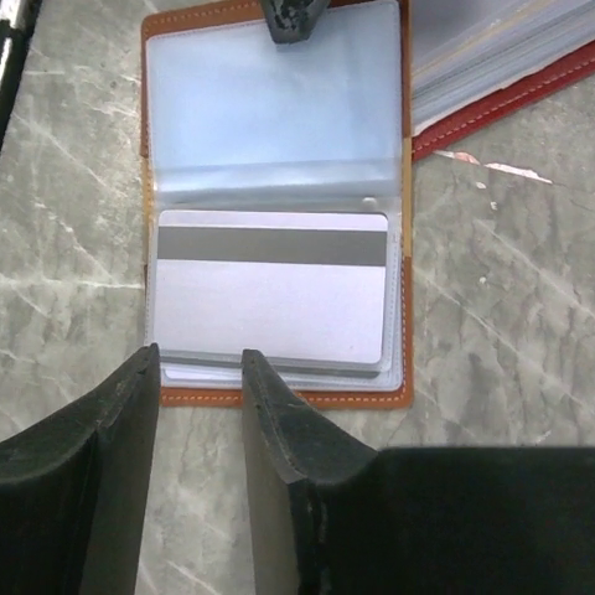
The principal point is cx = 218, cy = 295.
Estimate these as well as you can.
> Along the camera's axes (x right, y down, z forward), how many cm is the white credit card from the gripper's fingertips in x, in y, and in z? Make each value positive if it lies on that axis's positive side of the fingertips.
(2.5, -2.4, 5.4)
